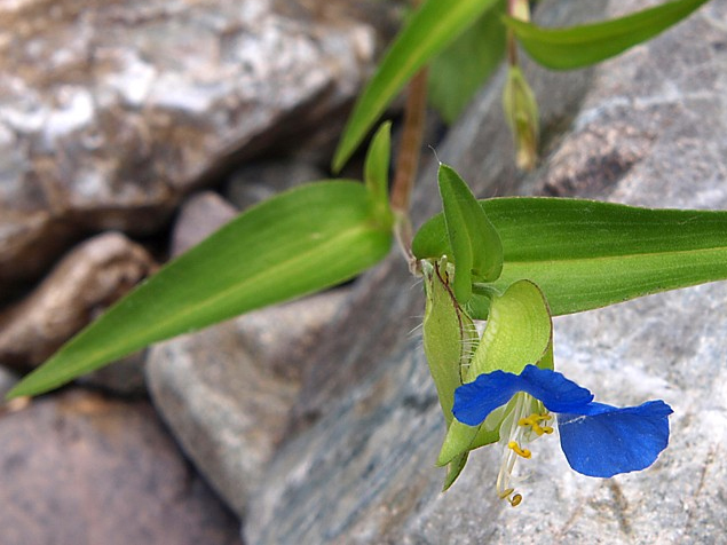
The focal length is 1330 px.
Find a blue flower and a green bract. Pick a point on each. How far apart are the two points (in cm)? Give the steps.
Blue flower: at (574, 420), depth ≈ 14.6 cm
Green bract: at (504, 352), depth ≈ 14.8 cm
Offset in the image plane ≈ 1.1 cm
Depth offset = 14.8 − 14.6 = 0.2 cm
Distance = √(offset in the image plane² + depth offset²) = √(1.1² + 0.2²) = 1.1 cm
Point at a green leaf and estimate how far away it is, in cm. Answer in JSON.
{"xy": [637, 246], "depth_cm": 16.3}
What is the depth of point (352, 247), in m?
0.210
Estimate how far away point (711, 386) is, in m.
0.178
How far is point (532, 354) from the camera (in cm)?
14.8
